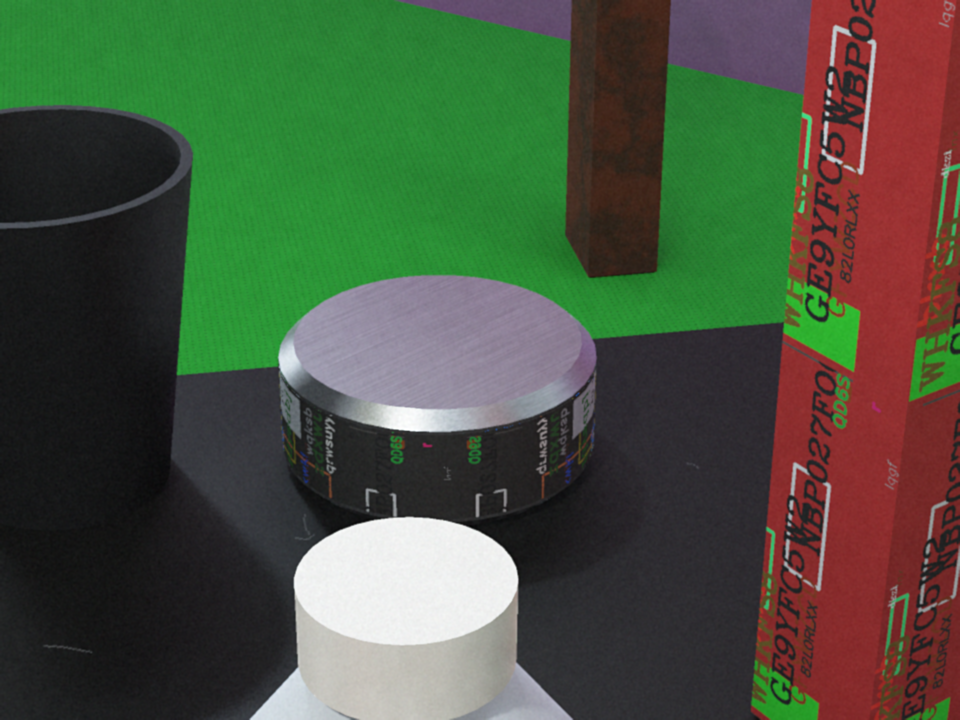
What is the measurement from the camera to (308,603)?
26.8cm

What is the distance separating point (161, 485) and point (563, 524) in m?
0.107

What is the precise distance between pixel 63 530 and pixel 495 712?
0.893ft

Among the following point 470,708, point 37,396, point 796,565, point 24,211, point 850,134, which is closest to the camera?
point 470,708

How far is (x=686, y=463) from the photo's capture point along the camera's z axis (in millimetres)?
554

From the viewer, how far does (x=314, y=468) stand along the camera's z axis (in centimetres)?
52.9

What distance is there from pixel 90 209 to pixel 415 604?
0.302 metres

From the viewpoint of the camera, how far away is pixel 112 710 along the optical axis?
45.8 cm

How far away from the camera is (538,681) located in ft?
1.537

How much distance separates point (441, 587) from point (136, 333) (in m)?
0.246

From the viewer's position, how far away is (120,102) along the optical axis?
3400mm

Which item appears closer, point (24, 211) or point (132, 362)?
point (132, 362)

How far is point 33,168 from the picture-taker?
540 millimetres

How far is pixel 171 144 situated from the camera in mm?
520

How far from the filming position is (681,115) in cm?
336.1

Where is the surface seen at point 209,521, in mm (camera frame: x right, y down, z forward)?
(-70, 42, 527)

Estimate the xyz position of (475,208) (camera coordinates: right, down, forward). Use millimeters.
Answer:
(-7, -226, 3026)

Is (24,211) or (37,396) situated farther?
(24,211)

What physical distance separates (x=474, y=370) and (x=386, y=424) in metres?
0.031

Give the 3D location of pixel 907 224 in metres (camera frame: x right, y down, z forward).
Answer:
(0.079, -0.025, 0.374)

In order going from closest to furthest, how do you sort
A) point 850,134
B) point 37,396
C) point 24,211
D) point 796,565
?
point 850,134 → point 796,565 → point 37,396 → point 24,211

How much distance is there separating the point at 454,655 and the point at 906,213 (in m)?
0.152
